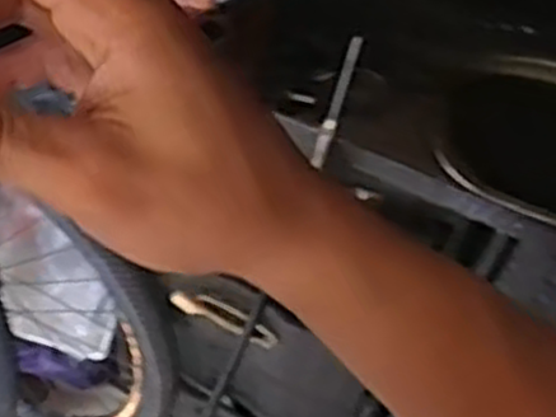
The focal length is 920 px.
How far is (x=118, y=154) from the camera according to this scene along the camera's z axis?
0.835 ft

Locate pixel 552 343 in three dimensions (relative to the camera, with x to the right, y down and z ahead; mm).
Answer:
(85, 43, 336)

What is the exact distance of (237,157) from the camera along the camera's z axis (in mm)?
265

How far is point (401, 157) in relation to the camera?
0.77 metres

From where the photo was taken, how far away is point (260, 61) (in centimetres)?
77.1

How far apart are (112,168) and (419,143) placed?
1.791 feet

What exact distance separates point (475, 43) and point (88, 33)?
636 mm

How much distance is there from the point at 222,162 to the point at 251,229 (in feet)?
0.07

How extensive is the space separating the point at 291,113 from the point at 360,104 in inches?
2.24

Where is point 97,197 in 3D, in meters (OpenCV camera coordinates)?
(-0.050, -0.003, 0.254)

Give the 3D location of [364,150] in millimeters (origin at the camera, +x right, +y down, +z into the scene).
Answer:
(65, -47, 769)

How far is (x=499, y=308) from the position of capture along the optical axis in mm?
326

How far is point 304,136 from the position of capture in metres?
0.77

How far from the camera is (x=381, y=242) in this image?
0.30 meters

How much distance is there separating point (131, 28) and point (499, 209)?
53.9 centimetres

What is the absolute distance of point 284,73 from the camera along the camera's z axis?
0.79m

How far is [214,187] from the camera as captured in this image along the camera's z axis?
10.36 inches
